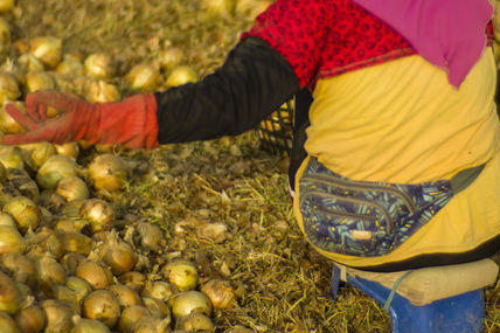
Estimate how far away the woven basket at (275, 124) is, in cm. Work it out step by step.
Opposite edges: (291, 99), (286, 153)
Real span ≈ 24.6 cm
Apparent span = √((291 - 286)² + (153 - 99)²) = 54 px
Focal length ≈ 770 px
Depth = focal length · real span / apparent span = 770 · 24.6 / 54 = 350.8 cm
